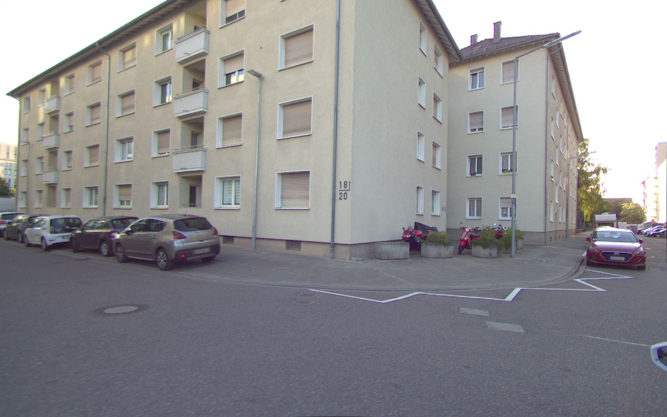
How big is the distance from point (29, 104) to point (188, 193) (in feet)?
69.1

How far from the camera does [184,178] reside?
18046mm

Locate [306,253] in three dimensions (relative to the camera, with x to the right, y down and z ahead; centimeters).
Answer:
(-107, 148, 1254)

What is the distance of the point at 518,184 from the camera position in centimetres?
2374

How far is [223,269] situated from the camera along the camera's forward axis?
9990 mm

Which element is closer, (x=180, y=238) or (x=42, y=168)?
(x=180, y=238)

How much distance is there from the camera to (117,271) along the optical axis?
373 inches

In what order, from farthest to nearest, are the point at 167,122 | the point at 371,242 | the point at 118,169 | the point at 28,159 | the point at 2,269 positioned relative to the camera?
the point at 28,159 > the point at 118,169 > the point at 167,122 > the point at 371,242 > the point at 2,269

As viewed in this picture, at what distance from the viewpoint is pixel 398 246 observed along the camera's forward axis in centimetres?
1286

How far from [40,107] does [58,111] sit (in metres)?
4.00

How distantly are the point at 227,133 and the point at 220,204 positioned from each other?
3252 mm

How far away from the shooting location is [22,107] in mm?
31368

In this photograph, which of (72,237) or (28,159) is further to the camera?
(28,159)

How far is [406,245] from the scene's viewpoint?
12952mm

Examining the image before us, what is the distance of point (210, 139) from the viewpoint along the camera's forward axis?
641 inches

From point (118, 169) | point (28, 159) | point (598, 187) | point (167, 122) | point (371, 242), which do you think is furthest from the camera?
point (598, 187)

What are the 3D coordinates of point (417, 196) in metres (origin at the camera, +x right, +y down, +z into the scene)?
(4.42, -0.75, 18.66)

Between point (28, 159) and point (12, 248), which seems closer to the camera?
point (12, 248)

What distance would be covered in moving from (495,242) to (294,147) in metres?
9.21

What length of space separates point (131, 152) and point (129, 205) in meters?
3.07

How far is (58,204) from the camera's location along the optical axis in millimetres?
26078

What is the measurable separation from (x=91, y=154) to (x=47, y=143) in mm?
6704

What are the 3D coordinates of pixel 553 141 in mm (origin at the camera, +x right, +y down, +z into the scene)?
(18229, -5598, 28717)
